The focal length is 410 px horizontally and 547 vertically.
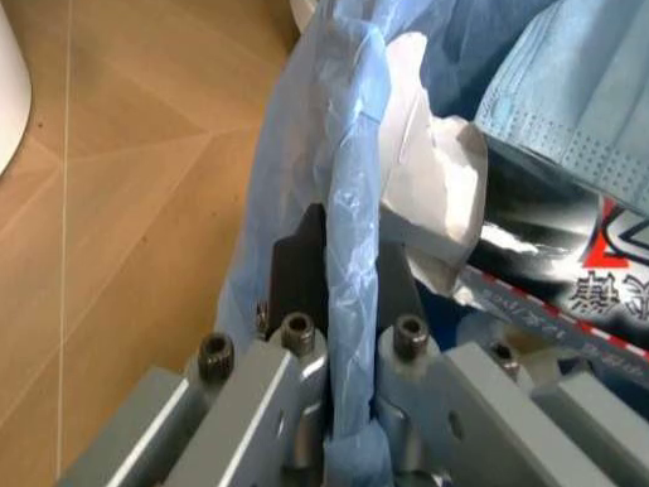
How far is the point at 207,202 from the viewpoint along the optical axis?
53.5 centimetres

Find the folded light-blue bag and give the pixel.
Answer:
(353,251)

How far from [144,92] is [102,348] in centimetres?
29.9

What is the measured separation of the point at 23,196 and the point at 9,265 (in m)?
0.076

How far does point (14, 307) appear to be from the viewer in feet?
1.447

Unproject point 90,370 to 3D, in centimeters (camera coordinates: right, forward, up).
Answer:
(-25.5, 42.9, -10.3)

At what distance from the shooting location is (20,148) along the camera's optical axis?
0.520 m

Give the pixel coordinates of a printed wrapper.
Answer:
(628,289)

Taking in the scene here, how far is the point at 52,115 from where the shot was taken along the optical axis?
0.548m

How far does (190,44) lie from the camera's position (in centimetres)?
64.4

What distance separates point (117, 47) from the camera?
0.618 meters

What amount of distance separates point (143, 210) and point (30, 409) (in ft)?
0.679

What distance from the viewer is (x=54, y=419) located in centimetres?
40.6

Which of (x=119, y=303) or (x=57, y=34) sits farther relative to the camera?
(x=57, y=34)

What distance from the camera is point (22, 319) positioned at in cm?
43.7

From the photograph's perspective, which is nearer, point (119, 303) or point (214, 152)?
point (119, 303)

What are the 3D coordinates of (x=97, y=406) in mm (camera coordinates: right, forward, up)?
(-239, 418, -129)

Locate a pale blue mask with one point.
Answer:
[601, 99]

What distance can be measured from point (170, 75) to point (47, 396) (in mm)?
378
